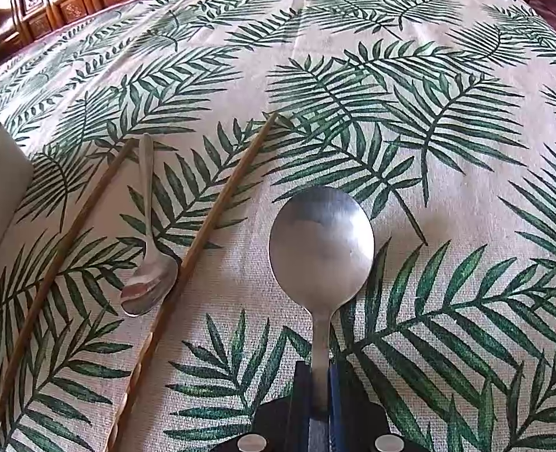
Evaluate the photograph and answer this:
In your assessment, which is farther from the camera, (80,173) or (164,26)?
(164,26)

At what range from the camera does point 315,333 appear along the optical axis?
0.130 m

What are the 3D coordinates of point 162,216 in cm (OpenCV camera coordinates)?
(-6.1, -0.6, 18.4)

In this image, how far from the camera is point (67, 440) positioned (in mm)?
120

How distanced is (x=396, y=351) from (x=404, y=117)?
5.58 inches

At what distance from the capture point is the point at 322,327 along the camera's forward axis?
0.131 meters

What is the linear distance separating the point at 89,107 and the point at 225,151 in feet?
0.581

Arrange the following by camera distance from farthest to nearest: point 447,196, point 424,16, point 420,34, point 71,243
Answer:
point 424,16, point 420,34, point 71,243, point 447,196

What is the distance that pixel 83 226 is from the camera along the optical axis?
194 millimetres

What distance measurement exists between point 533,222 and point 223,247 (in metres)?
0.152

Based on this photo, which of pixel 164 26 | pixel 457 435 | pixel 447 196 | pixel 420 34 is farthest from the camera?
pixel 164 26

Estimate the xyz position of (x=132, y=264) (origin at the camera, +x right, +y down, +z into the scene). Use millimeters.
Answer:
(-73, 17, 169)

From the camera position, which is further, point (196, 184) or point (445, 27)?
point (445, 27)

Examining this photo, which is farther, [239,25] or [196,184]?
[239,25]

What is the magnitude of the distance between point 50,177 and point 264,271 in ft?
0.651

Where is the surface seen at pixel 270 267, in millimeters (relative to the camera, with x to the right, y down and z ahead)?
(-3, 18, 154)

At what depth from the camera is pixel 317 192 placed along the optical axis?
152 millimetres

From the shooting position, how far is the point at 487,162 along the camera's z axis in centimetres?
17.2

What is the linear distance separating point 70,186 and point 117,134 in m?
0.052

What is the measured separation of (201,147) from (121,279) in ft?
0.301

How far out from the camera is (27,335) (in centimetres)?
15.7

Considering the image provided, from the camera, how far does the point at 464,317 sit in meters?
0.126

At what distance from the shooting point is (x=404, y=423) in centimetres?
10.6
